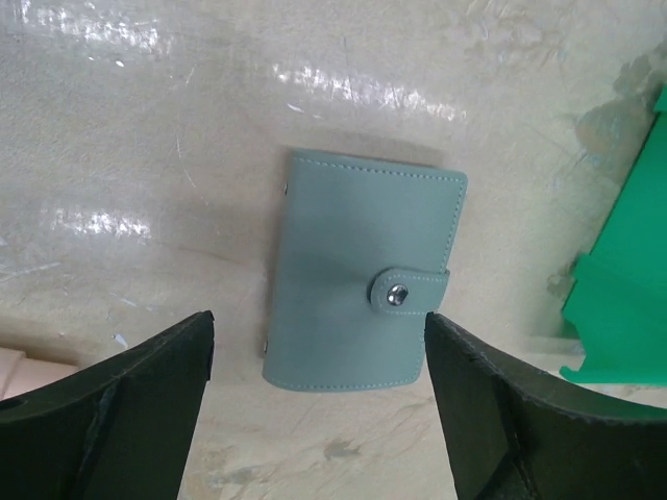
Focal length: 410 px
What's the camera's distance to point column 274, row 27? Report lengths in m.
0.146 m
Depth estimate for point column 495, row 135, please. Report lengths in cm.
18.3 cm
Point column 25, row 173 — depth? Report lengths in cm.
14.4 cm
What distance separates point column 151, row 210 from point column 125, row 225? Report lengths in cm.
1.2 cm
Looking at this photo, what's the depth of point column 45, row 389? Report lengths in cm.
8.1 cm
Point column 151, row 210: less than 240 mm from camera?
yes
